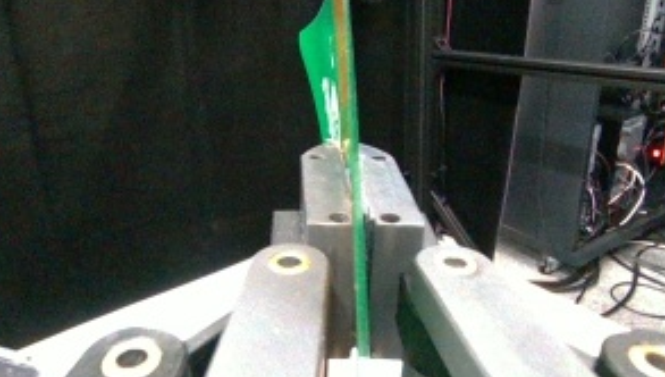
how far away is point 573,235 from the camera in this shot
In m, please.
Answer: 1.57
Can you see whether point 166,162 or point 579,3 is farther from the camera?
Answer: point 579,3
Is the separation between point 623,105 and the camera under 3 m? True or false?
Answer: True.
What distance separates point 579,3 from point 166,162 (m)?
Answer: 1.15
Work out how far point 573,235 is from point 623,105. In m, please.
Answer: 0.51
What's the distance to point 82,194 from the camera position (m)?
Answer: 1.04
